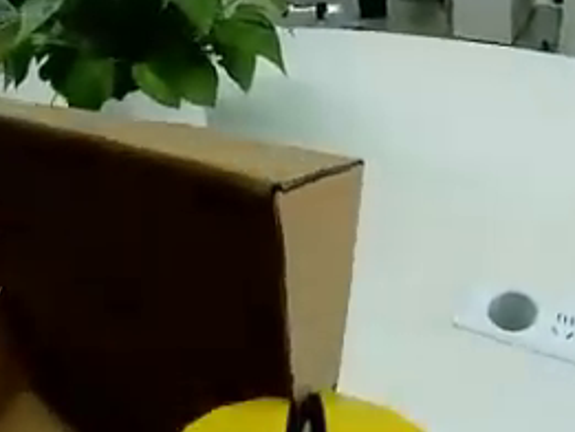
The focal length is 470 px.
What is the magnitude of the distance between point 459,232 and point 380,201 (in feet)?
0.302

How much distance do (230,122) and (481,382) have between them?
1.676 feet

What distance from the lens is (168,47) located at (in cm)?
46.2

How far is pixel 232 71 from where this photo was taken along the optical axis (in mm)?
530

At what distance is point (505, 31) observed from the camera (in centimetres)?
259.7

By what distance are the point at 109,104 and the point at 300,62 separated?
43.4 centimetres

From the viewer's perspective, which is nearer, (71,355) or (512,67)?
(71,355)

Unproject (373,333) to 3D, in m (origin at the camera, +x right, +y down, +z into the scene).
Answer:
(0.066, 0.093, 0.352)

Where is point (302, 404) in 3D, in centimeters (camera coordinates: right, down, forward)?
(0.4, 4.9, 11.3)

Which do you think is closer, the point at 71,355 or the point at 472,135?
the point at 71,355

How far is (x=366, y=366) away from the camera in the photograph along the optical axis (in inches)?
12.96

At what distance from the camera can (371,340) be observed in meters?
0.347

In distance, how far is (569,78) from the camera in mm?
626

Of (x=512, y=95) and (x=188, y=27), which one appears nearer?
(x=188, y=27)

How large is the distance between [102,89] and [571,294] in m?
0.460

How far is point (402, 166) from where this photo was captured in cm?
51.6

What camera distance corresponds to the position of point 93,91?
1.328 feet
